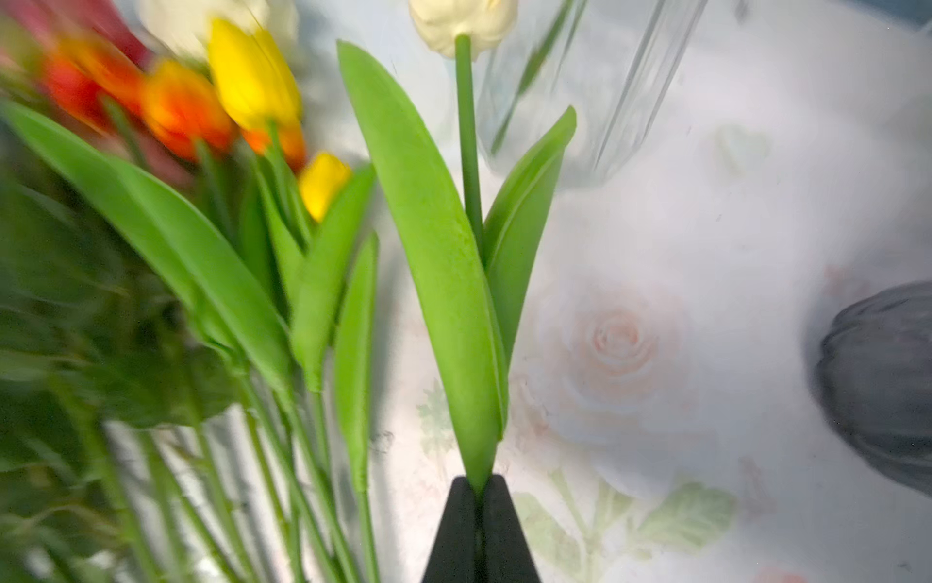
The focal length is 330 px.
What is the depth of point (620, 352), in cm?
19.9
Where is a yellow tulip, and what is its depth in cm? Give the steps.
Location: (254, 79)
Endpoints: (216, 85), (285, 62)
Span in the image = √((285 − 216)² + (85 − 62)²) = 73 px
Actual span ≈ 3.4 cm
Depth = focal length × actual span ÷ span in the image = 330 × 3.4 ÷ 73 = 15.4 cm
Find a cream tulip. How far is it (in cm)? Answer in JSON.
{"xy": [487, 27], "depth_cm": 10.7}
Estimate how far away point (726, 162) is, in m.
0.233
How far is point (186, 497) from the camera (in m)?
0.163
